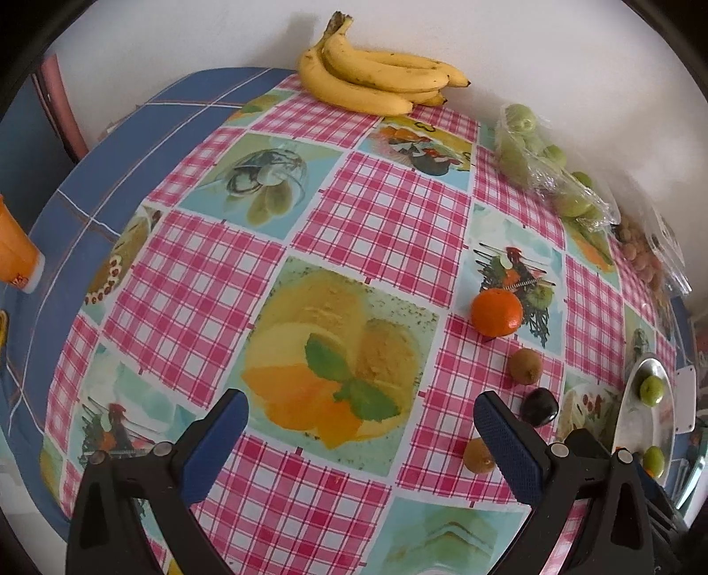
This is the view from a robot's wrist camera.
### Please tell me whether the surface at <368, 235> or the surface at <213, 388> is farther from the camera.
surface at <368, 235>

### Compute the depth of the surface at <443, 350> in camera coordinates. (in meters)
0.176

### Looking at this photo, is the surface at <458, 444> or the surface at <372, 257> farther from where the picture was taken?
surface at <372, 257>

